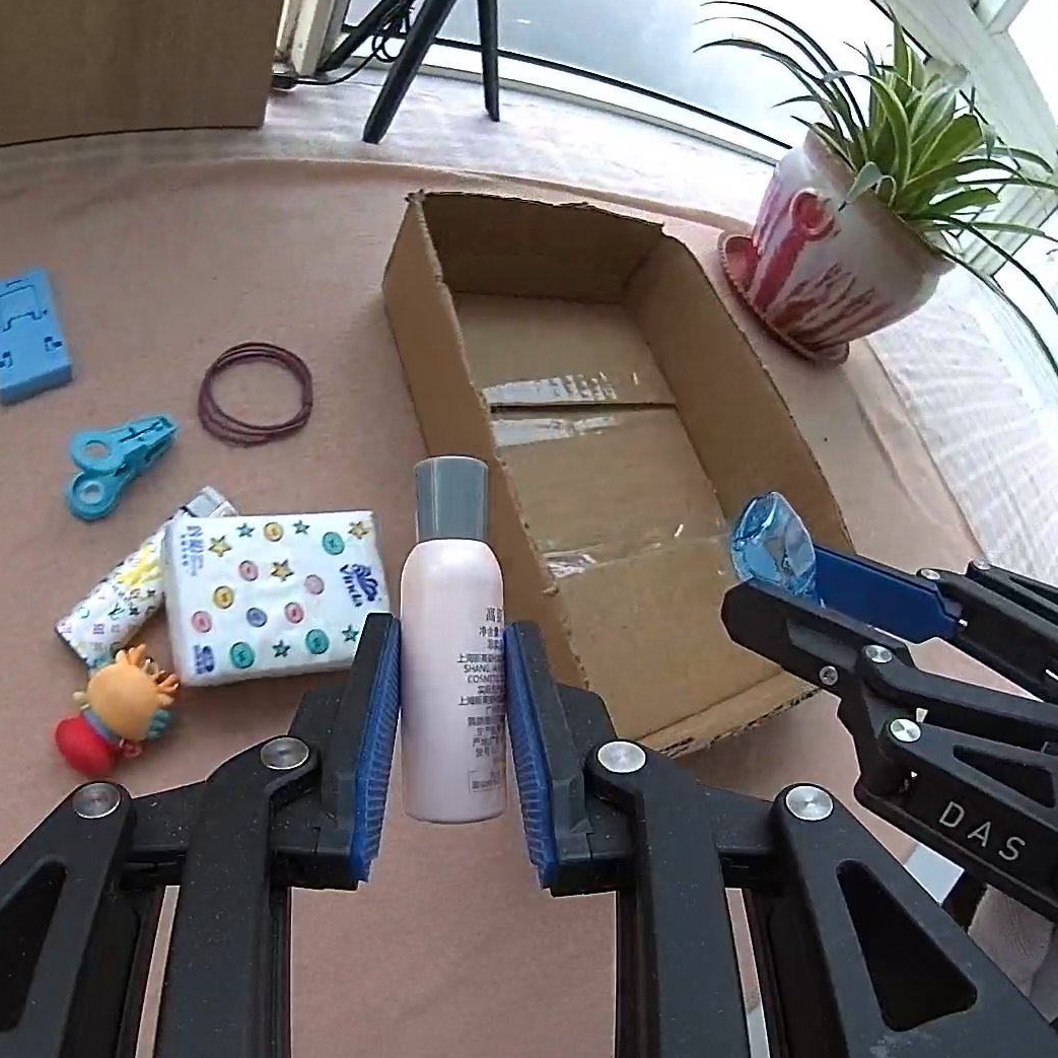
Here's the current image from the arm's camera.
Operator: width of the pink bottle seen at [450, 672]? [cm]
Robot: 1.8 centimetres
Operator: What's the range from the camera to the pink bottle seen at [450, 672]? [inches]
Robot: 4.3 inches
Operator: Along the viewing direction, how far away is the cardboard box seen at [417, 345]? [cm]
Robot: 27.3 centimetres
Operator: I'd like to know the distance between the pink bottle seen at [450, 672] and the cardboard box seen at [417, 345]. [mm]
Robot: 188 millimetres
